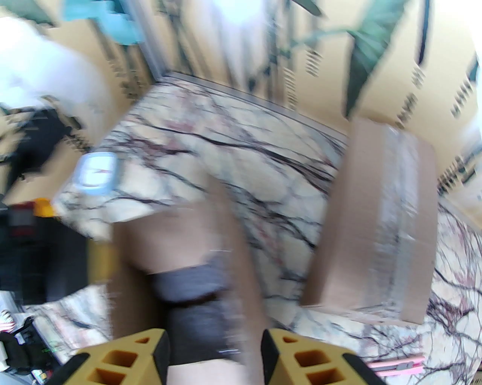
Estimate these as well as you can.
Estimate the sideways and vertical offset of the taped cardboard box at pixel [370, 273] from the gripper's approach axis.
To center the taped cardboard box at pixel [370, 273] on the tool axis, the gripper moves 14.3 cm right and 7.1 cm down.
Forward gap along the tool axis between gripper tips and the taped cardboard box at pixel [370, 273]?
The taped cardboard box at pixel [370, 273] lies ahead of the gripper tips, along the gripper axis, by 8.2 cm.
